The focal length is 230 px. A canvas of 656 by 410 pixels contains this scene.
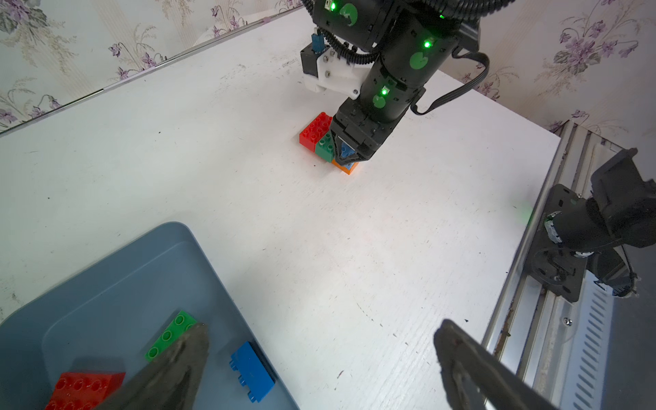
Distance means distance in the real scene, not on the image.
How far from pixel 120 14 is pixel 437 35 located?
546 mm

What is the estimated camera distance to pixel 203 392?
23.9cm

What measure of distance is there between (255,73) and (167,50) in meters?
0.201

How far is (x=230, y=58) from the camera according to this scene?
20.05 inches

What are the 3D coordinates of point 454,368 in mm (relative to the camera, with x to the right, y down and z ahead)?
(48, 57, 84)

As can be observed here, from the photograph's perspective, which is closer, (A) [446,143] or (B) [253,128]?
(B) [253,128]

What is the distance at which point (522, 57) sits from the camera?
20.53 inches

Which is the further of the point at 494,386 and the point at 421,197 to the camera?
the point at 421,197

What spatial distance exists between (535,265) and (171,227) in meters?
0.504

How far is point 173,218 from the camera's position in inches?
12.75

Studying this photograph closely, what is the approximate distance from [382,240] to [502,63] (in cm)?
54.5

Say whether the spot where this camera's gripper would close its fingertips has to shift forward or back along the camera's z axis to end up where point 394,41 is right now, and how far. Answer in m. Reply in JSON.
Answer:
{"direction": "forward", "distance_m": 0.091}

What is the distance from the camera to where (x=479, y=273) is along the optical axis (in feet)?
1.087

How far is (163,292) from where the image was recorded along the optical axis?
0.279 m

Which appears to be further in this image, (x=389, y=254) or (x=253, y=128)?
(x=253, y=128)

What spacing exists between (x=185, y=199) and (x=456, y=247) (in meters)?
0.409

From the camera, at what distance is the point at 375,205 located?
1.201ft

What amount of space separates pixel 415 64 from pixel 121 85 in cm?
53.7

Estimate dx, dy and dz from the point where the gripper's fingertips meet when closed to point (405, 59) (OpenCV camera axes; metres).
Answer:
(0.067, -0.161, 0.095)

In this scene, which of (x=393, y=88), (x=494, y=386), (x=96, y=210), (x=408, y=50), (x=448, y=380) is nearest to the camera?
(x=494, y=386)

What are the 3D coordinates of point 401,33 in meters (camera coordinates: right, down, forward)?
(0.060, -0.123, 0.179)

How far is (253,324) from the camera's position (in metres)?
0.272

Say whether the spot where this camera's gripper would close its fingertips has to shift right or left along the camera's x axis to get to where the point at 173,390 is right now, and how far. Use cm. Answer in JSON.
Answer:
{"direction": "left", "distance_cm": 4.9}

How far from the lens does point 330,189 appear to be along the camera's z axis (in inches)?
14.60

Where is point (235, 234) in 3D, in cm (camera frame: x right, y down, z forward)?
(-12.4, 4.2, 32.1)

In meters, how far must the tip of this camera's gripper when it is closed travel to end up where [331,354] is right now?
0.205

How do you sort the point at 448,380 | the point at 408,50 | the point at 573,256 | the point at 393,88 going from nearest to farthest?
the point at 448,380 < the point at 408,50 < the point at 393,88 < the point at 573,256
